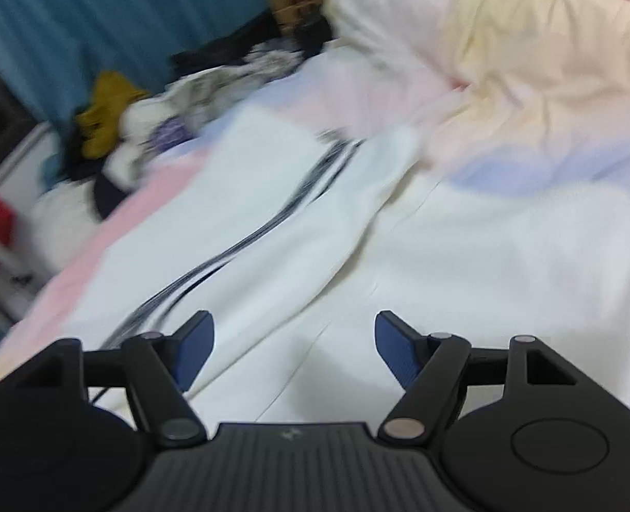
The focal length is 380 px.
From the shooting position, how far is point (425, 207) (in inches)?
10.23

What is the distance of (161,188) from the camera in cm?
46.4

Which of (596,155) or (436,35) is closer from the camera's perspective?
(596,155)

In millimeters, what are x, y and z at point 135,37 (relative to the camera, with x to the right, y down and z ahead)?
(-716, -872, 1233)

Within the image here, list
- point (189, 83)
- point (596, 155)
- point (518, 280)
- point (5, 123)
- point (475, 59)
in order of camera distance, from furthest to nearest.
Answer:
point (5, 123) > point (189, 83) > point (475, 59) > point (596, 155) > point (518, 280)

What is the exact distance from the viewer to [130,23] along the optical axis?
119.5 centimetres

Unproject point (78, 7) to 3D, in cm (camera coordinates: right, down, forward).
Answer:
(-91.9, -96.3, 104.4)

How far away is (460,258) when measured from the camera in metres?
0.225

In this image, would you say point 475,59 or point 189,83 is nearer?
point 475,59

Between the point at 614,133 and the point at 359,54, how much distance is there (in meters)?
0.371

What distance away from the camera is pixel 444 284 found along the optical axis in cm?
22.4

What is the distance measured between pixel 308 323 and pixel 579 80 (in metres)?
0.304

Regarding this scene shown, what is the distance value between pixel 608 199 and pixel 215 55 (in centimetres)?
134.2

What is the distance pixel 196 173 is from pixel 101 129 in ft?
2.522

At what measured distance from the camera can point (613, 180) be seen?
0.219 meters

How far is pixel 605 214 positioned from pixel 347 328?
187 millimetres

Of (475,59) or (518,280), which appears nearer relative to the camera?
(518,280)

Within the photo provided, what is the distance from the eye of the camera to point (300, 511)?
1.70 inches

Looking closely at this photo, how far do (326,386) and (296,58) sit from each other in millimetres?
1231

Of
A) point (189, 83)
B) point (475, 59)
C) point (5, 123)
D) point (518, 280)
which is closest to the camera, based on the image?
point (518, 280)

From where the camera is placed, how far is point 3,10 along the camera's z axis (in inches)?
32.78

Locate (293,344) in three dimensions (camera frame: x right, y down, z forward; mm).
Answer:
(-15, 61, 258)

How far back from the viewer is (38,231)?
1.017m
